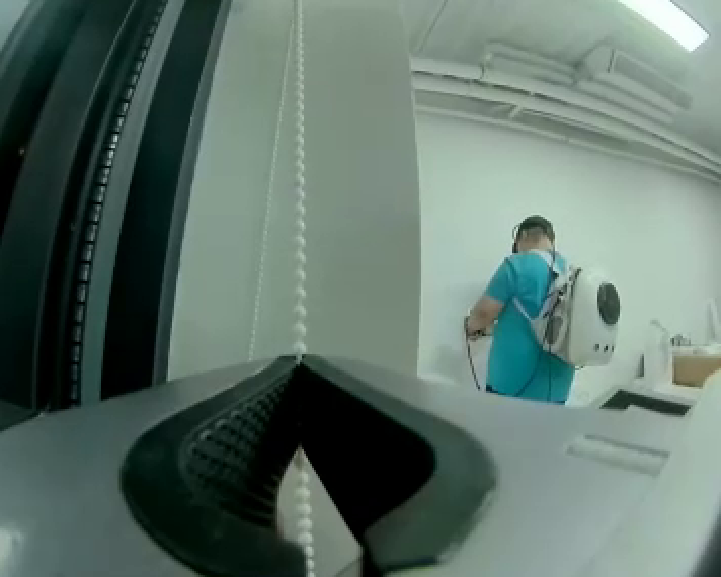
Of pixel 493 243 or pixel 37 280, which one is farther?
pixel 493 243

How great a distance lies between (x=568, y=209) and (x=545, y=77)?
43.08 inches

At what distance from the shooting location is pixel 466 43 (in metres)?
1.689

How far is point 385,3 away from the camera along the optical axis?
0.296 m

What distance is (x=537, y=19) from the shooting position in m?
1.426

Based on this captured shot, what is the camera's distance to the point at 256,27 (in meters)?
0.260

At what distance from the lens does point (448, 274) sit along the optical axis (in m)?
2.097

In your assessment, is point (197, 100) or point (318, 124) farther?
point (318, 124)

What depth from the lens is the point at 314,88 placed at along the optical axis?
27.6cm

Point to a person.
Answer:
[529, 316]

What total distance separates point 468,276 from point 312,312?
6.636 ft

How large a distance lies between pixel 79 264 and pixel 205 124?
185 mm

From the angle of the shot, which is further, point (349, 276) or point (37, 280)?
point (349, 276)

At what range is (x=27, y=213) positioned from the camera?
140mm

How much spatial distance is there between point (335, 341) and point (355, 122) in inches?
8.61

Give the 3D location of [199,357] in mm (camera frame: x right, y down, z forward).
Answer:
(-141, 68, 256)

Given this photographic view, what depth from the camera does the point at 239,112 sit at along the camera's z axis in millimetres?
259

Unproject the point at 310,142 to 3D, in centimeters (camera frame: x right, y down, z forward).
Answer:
(-4.7, -14.4, 27.5)
